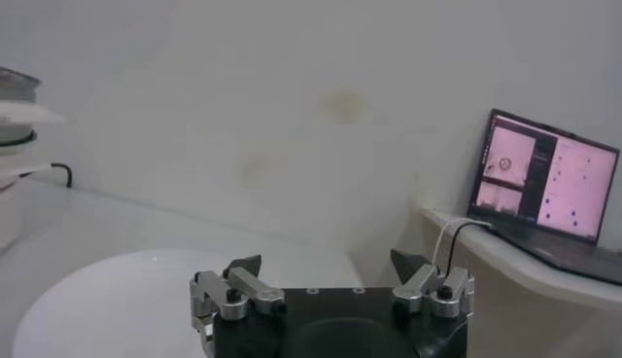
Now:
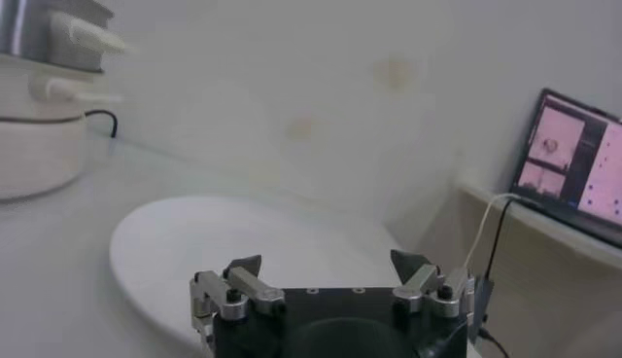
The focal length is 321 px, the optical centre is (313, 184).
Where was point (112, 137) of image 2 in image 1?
[68, 187]
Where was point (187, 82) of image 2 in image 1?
[139, 129]
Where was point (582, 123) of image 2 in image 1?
[533, 139]
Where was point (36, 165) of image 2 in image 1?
out of view
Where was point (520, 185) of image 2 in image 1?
[478, 204]
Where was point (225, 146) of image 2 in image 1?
[182, 188]
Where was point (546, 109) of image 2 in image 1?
[497, 129]
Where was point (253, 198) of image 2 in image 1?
[207, 241]
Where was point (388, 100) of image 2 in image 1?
[340, 132]
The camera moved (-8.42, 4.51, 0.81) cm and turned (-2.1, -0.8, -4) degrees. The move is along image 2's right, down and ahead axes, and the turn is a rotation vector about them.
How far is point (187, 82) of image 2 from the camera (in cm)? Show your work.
In image 1: (139, 129)
Lens distortion: small
Without the rotation = (139, 129) rotated by (2.1, 0.8, 4) degrees = (148, 105)
Disparity in x = 148 - 187 = -39 px
Pixels from centre = 148 - 313 = -165 px
Depth = (focal length · move right - pixels from centre · move ahead) / disparity = (321 · (-8.42) - (-165) · 0.81) / (-39) = (-2702.82 - (-133.65)) / (-39) = -2569.17 / (-39) = 65.9 cm
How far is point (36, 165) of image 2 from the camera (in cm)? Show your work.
In image 1: out of view, so can't triangulate
Estimated depth ≈ 33.5 cm
